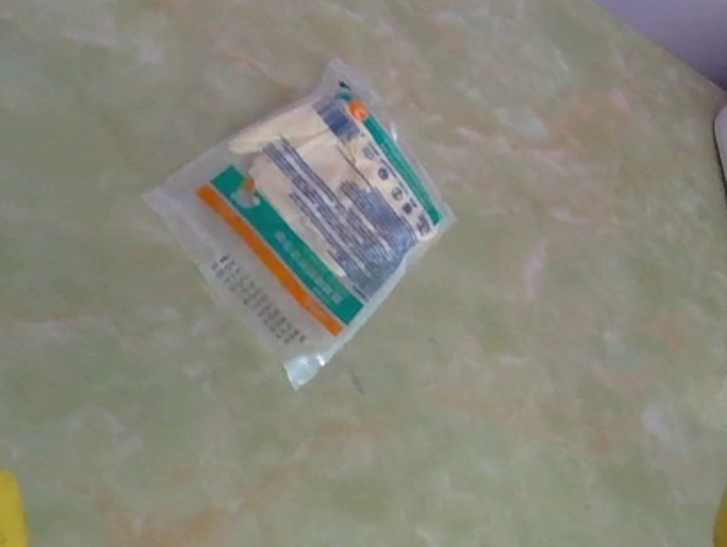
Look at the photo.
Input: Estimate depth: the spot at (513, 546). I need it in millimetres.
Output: Its depth is about 289 mm.
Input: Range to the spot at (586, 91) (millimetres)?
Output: Approximately 446 mm.
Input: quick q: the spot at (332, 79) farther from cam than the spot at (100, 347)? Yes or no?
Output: Yes
